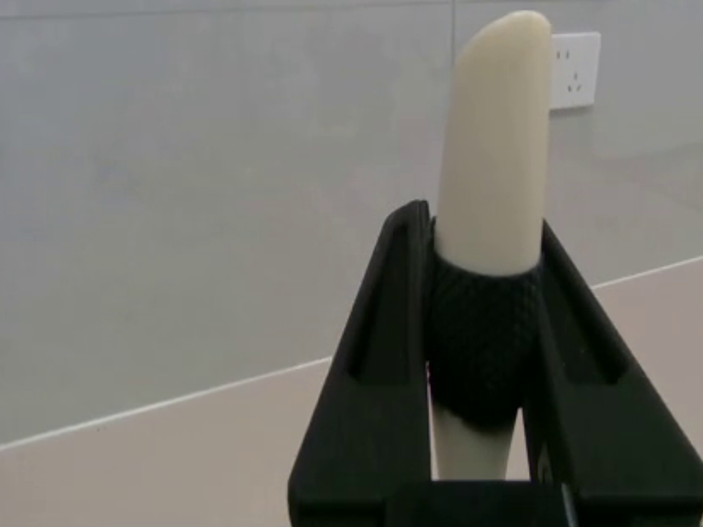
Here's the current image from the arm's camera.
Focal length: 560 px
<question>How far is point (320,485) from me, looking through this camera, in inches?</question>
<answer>2.5 inches, roughly.</answer>
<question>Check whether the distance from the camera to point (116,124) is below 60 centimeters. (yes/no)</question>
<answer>Yes</answer>
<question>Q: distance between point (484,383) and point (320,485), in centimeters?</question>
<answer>I get 3.1 centimeters.</answer>
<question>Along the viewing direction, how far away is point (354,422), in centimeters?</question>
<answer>The depth is 7.2 centimeters.</answer>
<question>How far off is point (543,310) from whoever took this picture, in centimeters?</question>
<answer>8.6 centimeters, roughly.</answer>
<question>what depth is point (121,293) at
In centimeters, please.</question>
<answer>Around 53.6 centimeters.</answer>
